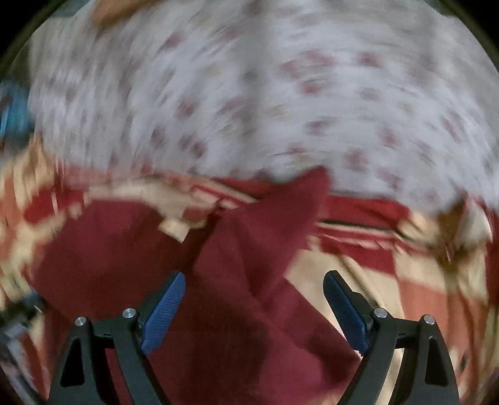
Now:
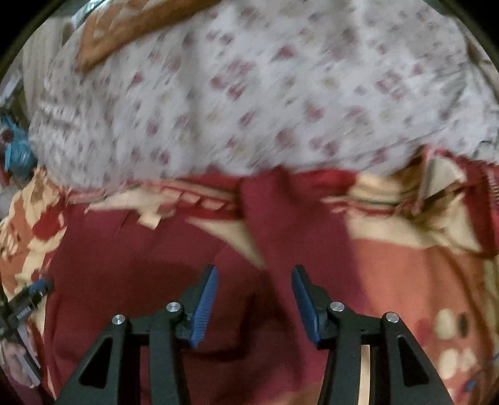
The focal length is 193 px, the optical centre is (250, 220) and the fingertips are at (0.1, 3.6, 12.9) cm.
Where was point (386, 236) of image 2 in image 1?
[422, 278]
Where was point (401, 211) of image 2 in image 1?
[436, 255]
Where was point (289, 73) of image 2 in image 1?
[371, 85]
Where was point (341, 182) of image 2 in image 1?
[394, 216]
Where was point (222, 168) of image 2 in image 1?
[274, 176]
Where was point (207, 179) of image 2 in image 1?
[255, 187]
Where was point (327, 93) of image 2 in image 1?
[403, 119]
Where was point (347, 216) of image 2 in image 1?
[393, 254]
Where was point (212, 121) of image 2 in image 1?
[274, 117]
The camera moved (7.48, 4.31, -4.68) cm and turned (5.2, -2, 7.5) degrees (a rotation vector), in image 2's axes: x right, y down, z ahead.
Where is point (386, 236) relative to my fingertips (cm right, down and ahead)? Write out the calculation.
Same point in image 1: (422, 278)
Lens distortion: too large to triangulate
Estimated depth ≈ 21.4 cm
Right of the camera ≈ 18.4 cm
Down from the camera ≈ 2.1 cm
From the fingertips = (right, down, depth) - fingertips = (18.4, 2.1, 21.4) - (0.1, 3.6, 12.9) = (18.3, -1.5, 8.5) cm
Would the fingertips close on that exact spot? no
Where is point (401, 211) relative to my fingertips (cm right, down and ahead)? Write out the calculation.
Same point in image 1: (436, 255)
Lens distortion: too large to triangulate
Estimated depth ≈ 22.7 cm
Right of the camera ≈ 22.9 cm
Down from the camera ≈ -1.4 cm
From the fingertips = (right, down, depth) - fingertips = (22.9, -1.4, 22.7) - (0.1, 3.6, 12.9) = (22.8, -5.0, 9.8) cm
Would the fingertips close on that exact spot? no
